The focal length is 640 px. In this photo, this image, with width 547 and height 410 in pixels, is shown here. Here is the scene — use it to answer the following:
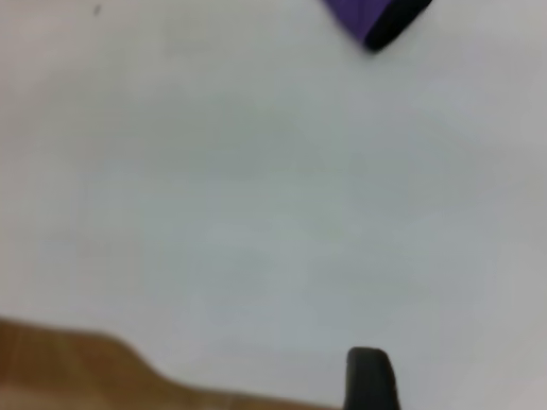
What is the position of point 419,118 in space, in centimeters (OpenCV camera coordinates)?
(11.0, -6.5, 48.9)

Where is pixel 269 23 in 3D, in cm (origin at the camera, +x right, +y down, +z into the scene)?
(-0.3, -14.3, 51.4)

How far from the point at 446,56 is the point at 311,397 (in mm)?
276

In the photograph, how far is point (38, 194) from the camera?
475 mm

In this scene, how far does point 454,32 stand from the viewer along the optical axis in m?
0.510

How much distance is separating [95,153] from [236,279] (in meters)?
0.143

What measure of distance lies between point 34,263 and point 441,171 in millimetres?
300

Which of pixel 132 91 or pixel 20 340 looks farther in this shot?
pixel 132 91

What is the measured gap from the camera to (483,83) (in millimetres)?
497

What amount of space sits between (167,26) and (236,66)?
0.214 feet

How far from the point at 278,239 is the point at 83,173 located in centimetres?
15.3

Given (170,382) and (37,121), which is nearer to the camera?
(170,382)

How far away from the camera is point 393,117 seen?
0.490 m

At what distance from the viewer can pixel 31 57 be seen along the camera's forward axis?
1.666 feet

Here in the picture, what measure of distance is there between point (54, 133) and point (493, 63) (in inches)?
13.30

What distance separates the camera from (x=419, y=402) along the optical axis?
1.405 ft

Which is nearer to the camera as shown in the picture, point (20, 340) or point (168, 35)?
point (20, 340)

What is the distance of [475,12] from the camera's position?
0.514m

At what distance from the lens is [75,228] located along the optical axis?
467 mm

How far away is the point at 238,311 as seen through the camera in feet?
1.468

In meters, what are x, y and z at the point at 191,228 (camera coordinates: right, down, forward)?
(-0.059, 0.017, 0.466)
